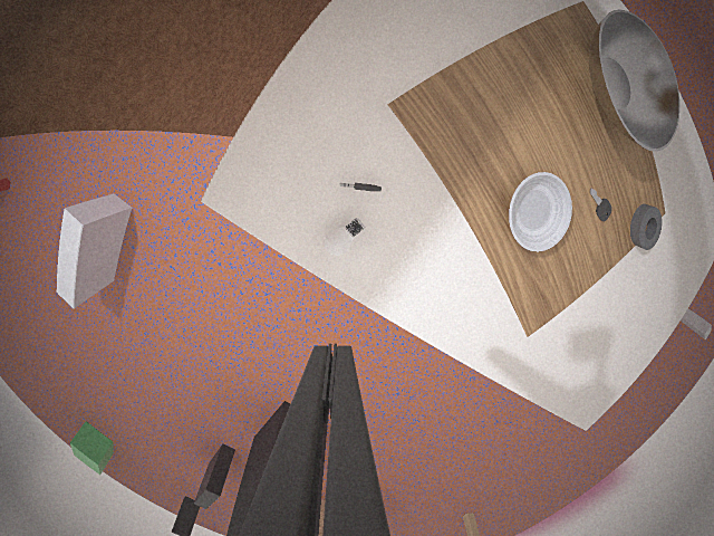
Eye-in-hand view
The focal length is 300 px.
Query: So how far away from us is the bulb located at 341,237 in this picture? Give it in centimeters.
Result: About 27.2 cm from the camera.
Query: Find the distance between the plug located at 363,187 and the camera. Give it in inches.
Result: I'd estimate 10.6 in.
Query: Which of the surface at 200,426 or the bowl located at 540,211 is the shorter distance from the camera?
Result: The closer one is the bowl located at 540,211.
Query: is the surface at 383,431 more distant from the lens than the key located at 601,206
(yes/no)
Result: yes
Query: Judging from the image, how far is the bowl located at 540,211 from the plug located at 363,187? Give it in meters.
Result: They're about 0.194 m apart.
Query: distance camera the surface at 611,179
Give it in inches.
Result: Estimated at 10.4 in.
